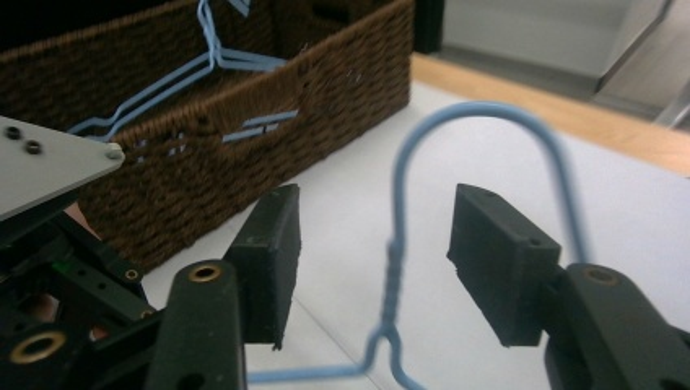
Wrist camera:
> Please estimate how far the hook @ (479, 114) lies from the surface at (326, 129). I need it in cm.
16.3
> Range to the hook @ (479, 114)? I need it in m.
0.373
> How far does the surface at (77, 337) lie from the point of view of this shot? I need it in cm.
5.4
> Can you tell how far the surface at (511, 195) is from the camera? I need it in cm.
30.1
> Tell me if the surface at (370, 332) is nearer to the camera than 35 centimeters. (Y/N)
Y
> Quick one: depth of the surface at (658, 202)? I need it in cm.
27.8
